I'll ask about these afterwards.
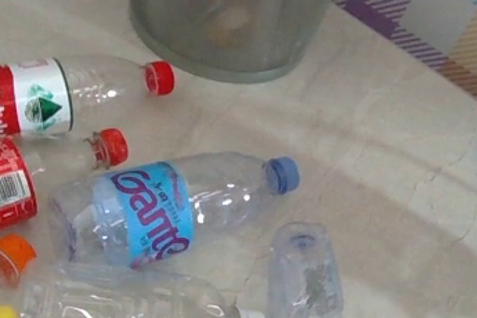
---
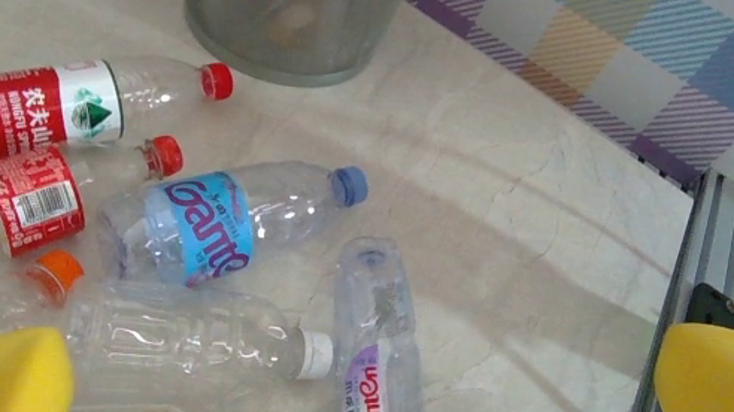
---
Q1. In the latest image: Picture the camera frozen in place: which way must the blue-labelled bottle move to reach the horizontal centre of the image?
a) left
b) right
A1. b

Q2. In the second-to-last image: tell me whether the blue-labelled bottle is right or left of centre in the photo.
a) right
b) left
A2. b

